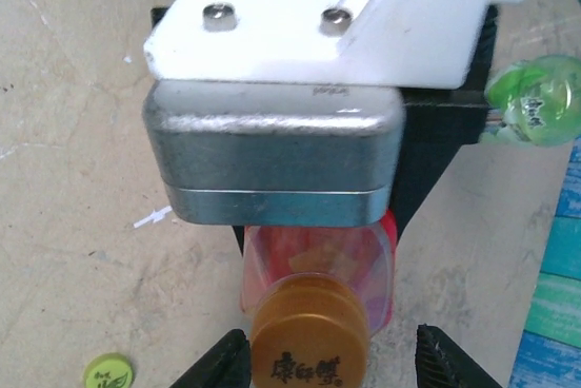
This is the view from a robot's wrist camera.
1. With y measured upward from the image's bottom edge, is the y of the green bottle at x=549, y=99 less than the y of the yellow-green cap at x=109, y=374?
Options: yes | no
no
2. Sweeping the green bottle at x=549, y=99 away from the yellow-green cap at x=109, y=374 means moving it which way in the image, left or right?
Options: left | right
right
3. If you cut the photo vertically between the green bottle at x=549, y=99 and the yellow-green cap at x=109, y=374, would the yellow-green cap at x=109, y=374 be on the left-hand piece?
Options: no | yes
yes
